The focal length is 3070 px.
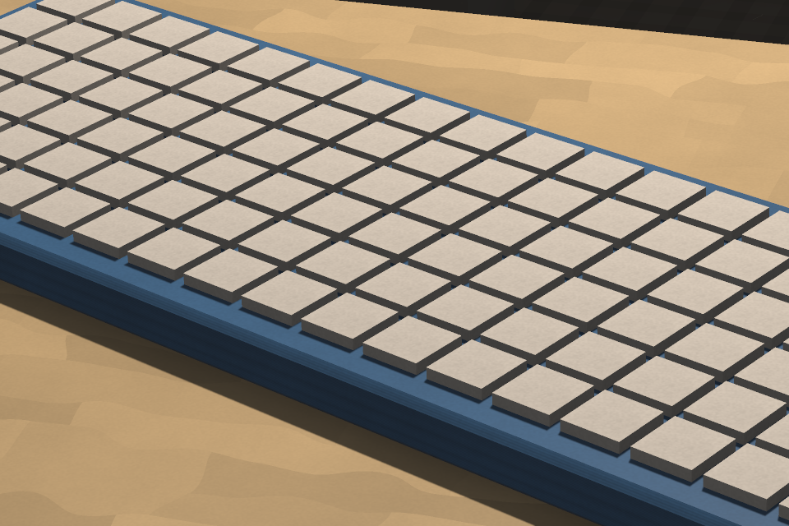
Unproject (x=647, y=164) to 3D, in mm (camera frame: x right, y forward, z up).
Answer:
(64, 782, 25)

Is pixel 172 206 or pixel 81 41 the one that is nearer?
pixel 172 206

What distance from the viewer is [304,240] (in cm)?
74.5

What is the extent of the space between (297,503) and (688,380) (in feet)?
0.30

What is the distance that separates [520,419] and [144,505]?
85mm

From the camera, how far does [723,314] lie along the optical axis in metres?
0.70

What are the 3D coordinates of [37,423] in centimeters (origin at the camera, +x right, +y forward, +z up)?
(-8.2, 70.6, -3.7)

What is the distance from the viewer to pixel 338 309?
71.3 cm

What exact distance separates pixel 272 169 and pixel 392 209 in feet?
0.13

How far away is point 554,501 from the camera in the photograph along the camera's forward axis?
2.171 ft

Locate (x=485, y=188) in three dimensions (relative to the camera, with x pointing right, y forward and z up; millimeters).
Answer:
(23, 767, 19)

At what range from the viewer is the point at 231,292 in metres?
0.72

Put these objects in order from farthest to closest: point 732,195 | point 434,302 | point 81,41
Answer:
point 81,41, point 732,195, point 434,302

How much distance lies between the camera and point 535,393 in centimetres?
67.5

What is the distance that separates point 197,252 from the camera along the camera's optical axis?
2.433 ft

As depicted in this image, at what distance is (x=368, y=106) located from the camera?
2.667ft

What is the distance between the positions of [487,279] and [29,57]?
7.36 inches

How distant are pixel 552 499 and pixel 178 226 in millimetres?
145

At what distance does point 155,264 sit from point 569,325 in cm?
10.5

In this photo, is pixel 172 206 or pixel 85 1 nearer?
pixel 172 206

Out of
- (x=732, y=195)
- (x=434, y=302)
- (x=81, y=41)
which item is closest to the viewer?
(x=434, y=302)

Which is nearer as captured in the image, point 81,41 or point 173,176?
point 173,176

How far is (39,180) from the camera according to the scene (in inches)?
30.75
